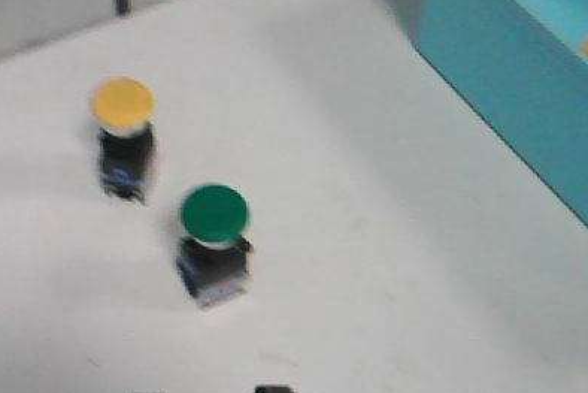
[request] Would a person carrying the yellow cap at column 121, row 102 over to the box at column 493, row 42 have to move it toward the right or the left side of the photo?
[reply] right
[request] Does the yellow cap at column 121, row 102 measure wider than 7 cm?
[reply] no
